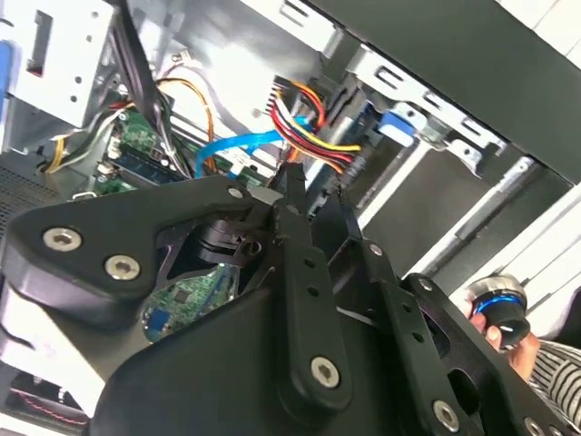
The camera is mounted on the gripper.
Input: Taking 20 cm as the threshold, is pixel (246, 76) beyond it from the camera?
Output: Yes.
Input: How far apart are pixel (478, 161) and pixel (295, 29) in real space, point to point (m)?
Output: Around 0.109 m, point to point.
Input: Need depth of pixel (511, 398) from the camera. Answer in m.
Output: It's about 0.082 m away.
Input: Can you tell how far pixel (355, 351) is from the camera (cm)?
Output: The camera is 8.0 cm from pixel (355, 351).
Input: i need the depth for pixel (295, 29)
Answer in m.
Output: Approximately 0.143 m.
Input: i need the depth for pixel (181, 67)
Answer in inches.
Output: Roughly 12.1 in from the viewpoint.
